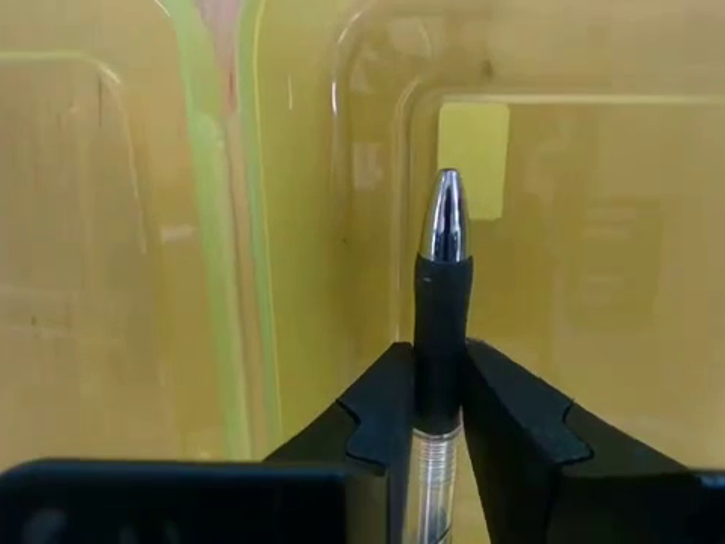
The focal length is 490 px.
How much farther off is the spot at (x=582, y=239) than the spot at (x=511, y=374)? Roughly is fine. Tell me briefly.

Approximately 3 cm.

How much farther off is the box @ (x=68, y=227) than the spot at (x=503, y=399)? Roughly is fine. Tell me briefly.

Approximately 4 cm.

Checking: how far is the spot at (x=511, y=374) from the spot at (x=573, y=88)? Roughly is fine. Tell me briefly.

Roughly 6 cm in a straight line.

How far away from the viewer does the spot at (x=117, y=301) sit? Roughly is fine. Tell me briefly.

The spot at (x=117, y=301) sits about 12 cm away.

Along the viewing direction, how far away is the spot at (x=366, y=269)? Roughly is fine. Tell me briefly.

I'd estimate 12 cm.

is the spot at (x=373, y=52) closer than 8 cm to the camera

no

